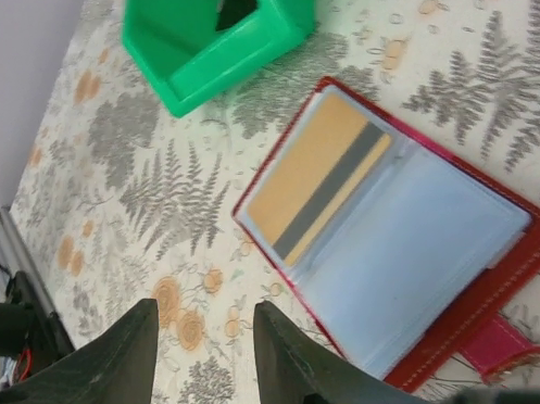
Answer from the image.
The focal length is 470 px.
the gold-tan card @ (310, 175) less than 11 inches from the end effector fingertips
yes
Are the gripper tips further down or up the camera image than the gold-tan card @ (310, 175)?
down
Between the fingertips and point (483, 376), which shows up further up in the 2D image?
the fingertips
